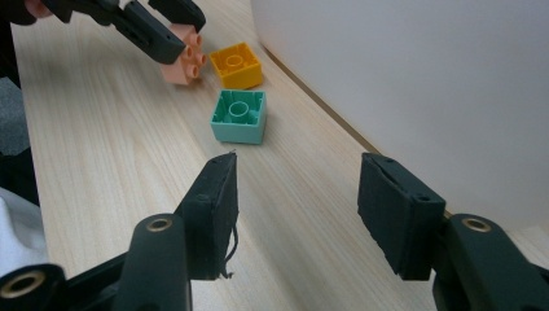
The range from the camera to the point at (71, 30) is 29.2 centimeters.
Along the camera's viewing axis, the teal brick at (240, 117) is 18.3 centimeters out.
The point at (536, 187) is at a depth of 10.5 centimeters.
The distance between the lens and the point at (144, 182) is 18.3 centimeters.
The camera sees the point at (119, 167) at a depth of 19.1 centimeters.
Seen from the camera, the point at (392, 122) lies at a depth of 15.0 centimeters.
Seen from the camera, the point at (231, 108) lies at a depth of 18.8 centimeters.
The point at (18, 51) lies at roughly 27.6 centimeters from the camera.
